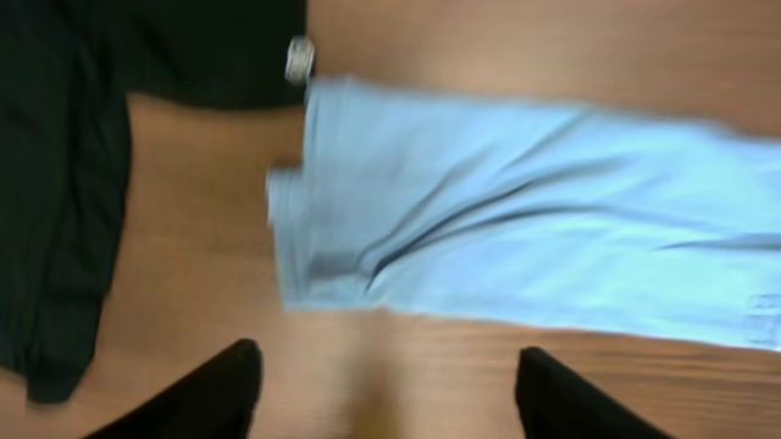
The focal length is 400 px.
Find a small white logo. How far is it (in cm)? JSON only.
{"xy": [302, 48], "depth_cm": 29.7}
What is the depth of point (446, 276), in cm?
34.6
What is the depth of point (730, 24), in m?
0.298
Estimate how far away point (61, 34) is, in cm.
28.0
